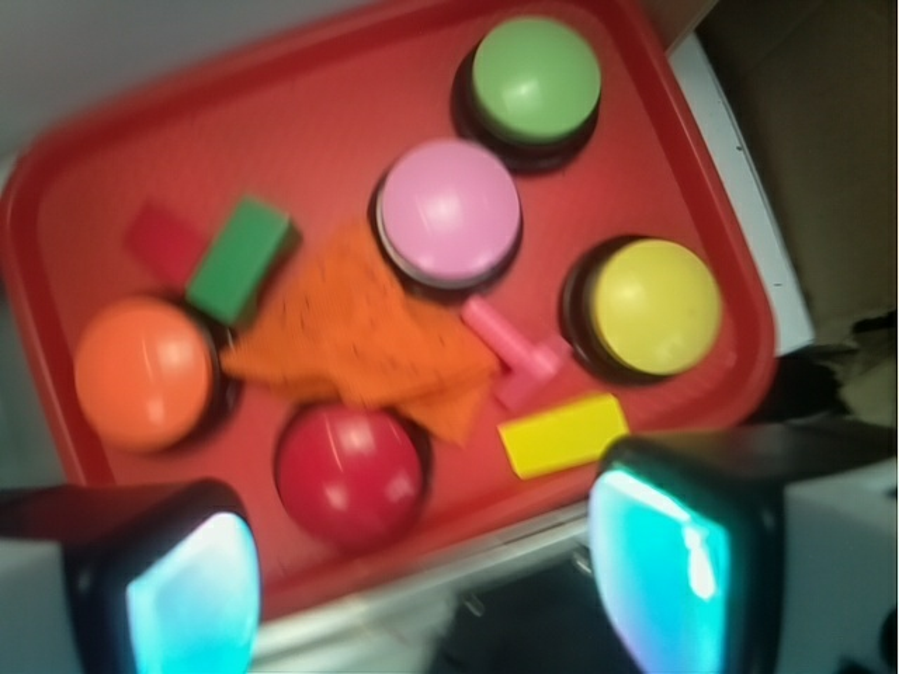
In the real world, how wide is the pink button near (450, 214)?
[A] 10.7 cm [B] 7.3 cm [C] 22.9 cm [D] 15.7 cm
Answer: B
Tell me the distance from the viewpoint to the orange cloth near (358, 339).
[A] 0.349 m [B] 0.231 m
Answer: B
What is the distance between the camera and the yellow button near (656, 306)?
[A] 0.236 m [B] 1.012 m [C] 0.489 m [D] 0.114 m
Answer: A
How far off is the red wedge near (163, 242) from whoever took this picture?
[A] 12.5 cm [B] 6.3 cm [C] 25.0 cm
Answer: C
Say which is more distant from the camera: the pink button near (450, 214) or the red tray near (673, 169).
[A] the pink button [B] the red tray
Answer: B
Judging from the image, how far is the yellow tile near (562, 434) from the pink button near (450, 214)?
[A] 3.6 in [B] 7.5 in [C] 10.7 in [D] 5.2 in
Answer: D
